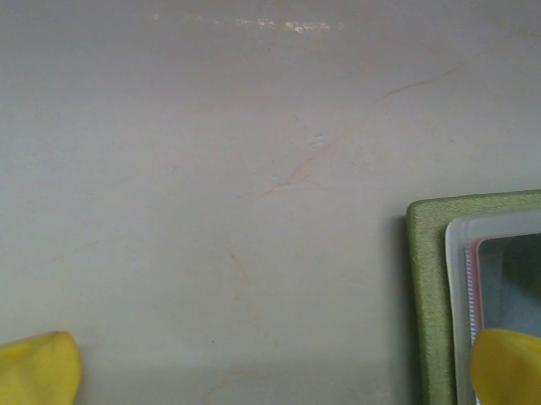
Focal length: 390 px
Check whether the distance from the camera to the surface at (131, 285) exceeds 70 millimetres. Yes
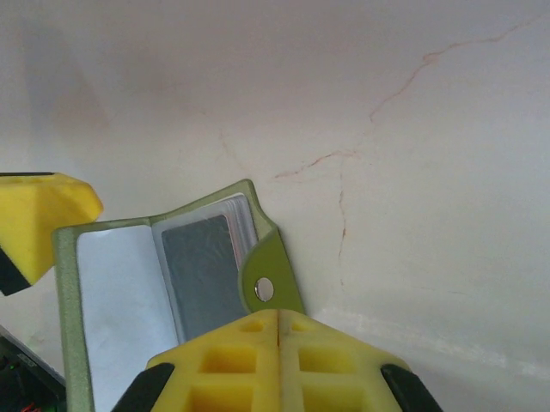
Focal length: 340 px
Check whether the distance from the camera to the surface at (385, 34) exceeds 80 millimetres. Yes
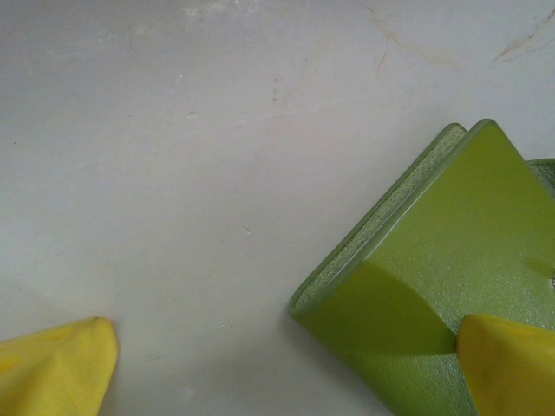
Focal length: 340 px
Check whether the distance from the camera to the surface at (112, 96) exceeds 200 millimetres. No
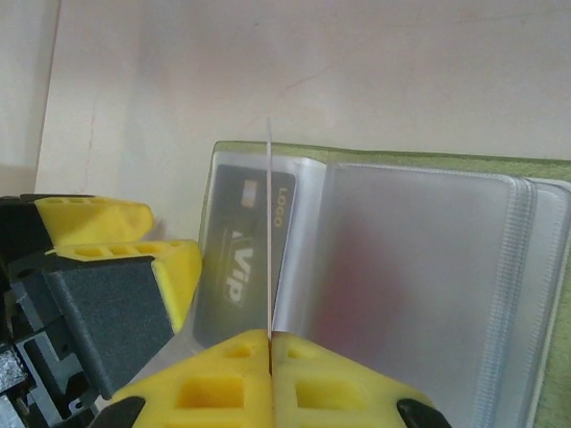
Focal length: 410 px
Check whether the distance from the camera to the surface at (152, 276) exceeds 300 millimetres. No
